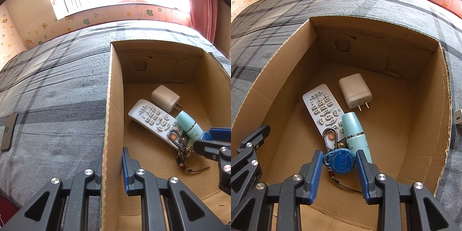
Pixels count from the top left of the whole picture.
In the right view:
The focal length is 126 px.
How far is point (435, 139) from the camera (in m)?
0.097
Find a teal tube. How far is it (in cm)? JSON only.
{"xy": [354, 128], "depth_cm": 15.9}
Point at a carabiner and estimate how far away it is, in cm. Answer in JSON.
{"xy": [330, 137], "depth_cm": 18.2}
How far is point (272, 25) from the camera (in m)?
0.394
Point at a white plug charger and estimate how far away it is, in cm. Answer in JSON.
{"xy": [355, 91], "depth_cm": 19.1}
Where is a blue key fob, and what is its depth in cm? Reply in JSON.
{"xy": [341, 161], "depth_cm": 11.2}
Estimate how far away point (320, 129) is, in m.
0.187
